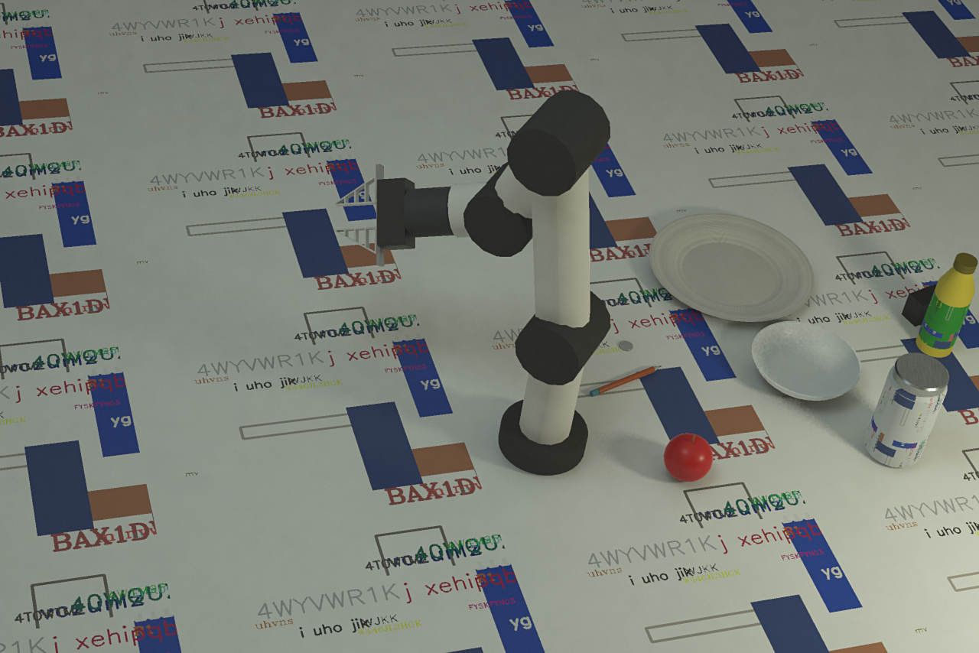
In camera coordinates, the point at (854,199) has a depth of 2.74 m.
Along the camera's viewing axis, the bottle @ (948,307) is 2.43 m out.
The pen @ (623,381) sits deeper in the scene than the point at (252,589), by 0.32 m.
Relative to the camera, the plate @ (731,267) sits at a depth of 2.57 m.
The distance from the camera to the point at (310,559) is 2.09 m.
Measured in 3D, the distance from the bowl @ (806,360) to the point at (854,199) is 0.40 m.
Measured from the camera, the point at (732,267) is 2.57 m away.
